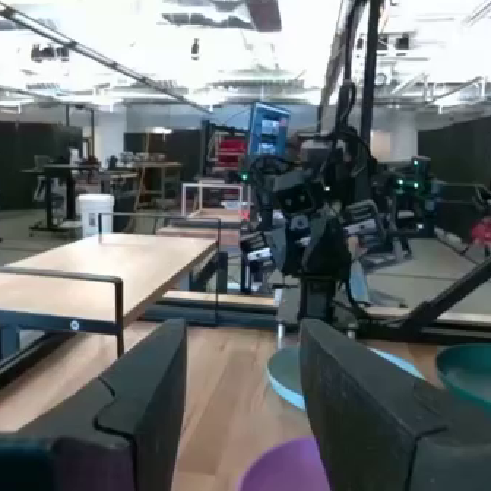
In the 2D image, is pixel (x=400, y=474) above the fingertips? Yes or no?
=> No.
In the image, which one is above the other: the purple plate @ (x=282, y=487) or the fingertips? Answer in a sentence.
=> In the image, the fingertips are above the purple plate @ (x=282, y=487).
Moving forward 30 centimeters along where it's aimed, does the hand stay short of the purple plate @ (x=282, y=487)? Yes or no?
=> no
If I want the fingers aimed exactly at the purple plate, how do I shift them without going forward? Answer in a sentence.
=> Shift it 5.2 centimeters right and 25.2 centimeters down.
